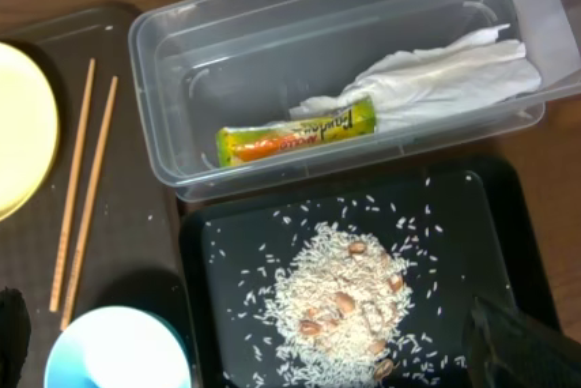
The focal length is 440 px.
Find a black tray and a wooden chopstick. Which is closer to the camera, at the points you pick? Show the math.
Black tray: pixel (483, 248), depth ≈ 36.1 cm
Wooden chopstick: pixel (112, 94), depth ≈ 42.2 cm
Comparison: 36.1 < 42.2
Closer: black tray
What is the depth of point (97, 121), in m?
0.42
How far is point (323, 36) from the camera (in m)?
0.40
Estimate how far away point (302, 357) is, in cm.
36.7
